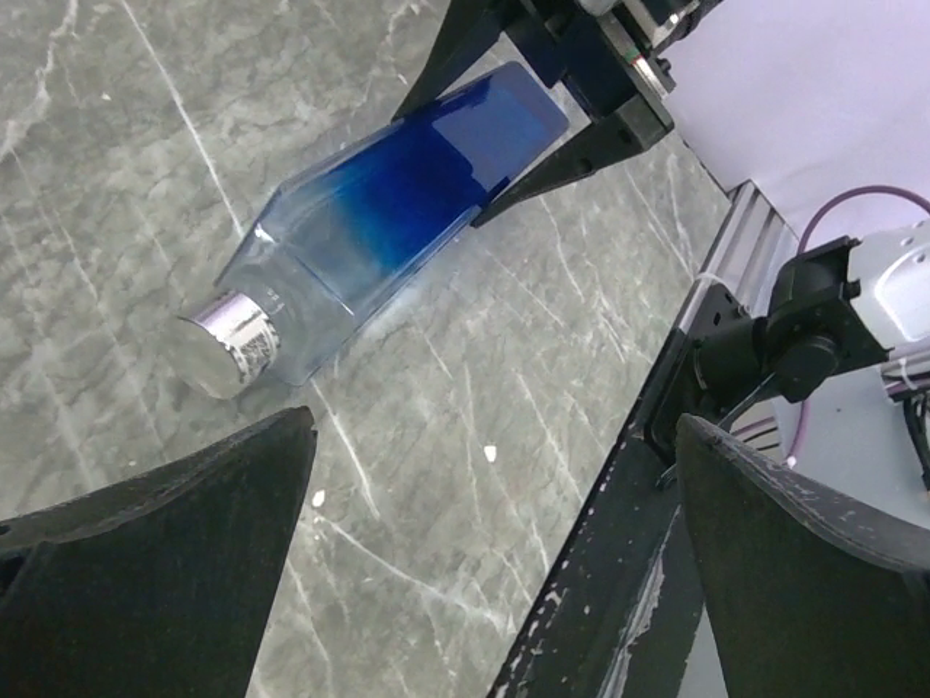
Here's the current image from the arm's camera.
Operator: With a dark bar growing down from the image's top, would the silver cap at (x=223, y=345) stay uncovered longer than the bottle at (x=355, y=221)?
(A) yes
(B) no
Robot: A
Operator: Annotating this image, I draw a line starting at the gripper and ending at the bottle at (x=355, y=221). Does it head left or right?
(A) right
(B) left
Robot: B
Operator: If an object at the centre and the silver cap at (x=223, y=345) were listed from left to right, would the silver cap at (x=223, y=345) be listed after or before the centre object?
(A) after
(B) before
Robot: B
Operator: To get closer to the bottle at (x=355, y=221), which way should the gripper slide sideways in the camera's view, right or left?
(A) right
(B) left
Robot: B
